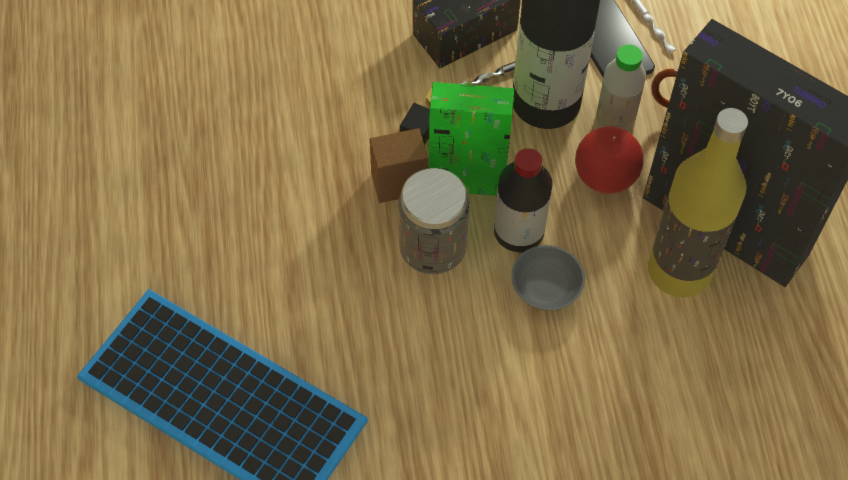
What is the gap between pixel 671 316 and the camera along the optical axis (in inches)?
61.61

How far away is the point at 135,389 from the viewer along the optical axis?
1.496 metres

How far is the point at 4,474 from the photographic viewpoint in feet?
4.800

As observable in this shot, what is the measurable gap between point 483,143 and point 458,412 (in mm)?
306

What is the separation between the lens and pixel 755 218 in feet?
5.001

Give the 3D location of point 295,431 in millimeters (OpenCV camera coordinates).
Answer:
(-139, 207, 1472)

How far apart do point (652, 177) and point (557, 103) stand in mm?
150

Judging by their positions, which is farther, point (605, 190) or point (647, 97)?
point (647, 97)

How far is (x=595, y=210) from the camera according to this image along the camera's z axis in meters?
1.636

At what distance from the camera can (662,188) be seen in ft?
5.256

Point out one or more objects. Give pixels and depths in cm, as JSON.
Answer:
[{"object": "bowl", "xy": [548, 277], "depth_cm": 158.5}]

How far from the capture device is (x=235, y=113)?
1704mm

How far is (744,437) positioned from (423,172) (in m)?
0.459

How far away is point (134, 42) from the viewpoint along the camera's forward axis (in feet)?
5.771

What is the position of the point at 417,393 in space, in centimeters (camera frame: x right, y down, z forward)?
(-0.7, 17.1, 151.4)

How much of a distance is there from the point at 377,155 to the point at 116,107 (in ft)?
1.189

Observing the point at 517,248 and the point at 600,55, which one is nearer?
the point at 517,248

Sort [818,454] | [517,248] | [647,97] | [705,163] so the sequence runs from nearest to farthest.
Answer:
[705,163]
[818,454]
[517,248]
[647,97]
